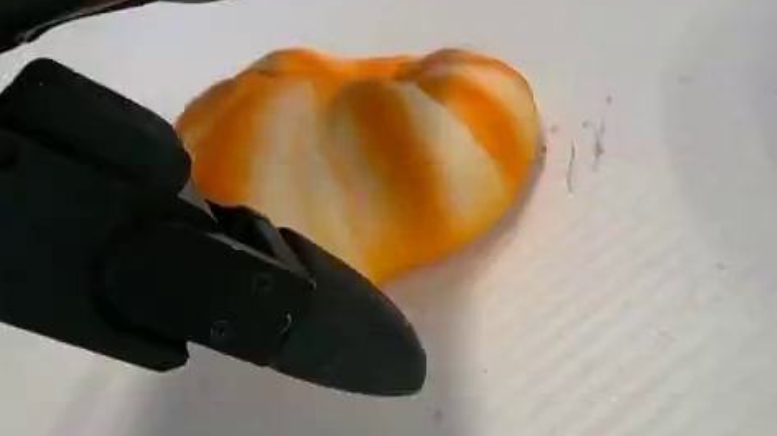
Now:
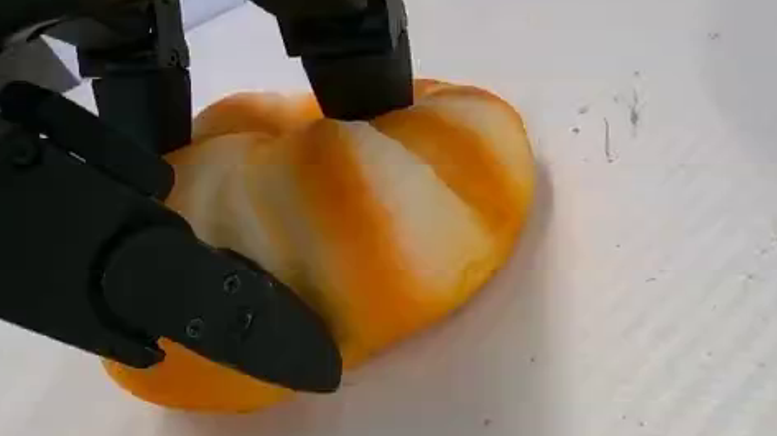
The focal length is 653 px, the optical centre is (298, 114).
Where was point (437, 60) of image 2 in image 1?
[422, 24]
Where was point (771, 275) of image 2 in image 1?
[683, 336]
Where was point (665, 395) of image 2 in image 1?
[583, 425]
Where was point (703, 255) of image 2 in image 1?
[634, 305]
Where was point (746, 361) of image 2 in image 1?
[649, 408]
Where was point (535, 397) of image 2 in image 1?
[480, 405]
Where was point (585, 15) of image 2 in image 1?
[571, 13]
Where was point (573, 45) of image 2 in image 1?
[555, 46]
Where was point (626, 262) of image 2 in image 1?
[570, 296]
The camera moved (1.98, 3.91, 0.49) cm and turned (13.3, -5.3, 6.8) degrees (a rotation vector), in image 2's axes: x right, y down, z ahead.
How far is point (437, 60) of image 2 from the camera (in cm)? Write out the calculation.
Match in image 1: (422, 24)
Lens distortion: small
With the camera's turn undone = (422, 24) rotated by (-13.3, 5.3, -6.8) degrees = (482, 158)
Shift in y = 158 - 60 = 98 px
Pixels from centre = 158 - 114 = 44 px
Depth = (focal length * move down - pixels from centre * move ahead) / shift = (653 * 3.91 - 44 * 0.49) / 98 = (2553.23 - 21.56) / 98 = 2531.67 / 98 = 25.8 cm
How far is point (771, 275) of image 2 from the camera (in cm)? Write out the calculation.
Match in image 1: (683, 336)
Lens distortion: too large to triangulate
Depth ≈ 11.3 cm
